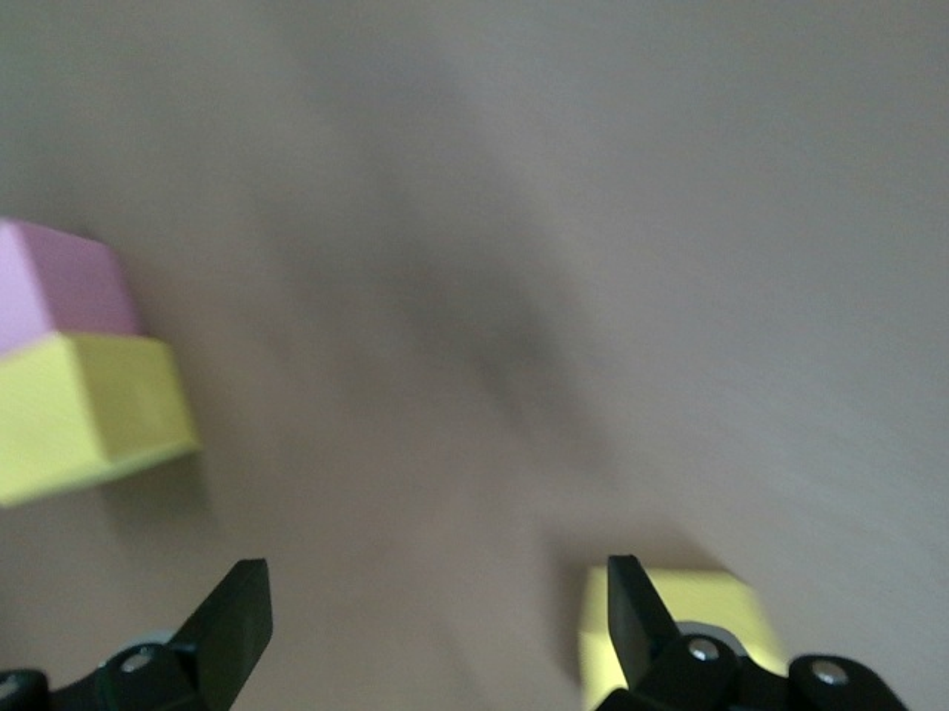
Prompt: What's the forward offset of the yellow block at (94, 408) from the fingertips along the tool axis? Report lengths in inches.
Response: approximately 3.3 in

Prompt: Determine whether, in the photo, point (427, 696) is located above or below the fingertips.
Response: below

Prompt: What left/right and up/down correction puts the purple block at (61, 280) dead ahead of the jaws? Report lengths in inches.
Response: left: 7.2 in and up: 3.3 in

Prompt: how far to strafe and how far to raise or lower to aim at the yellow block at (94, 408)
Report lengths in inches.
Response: left: 6.0 in and up: 1.1 in

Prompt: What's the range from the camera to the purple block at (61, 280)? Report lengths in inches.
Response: approximately 10.5 in

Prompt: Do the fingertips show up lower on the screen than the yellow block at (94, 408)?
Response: yes

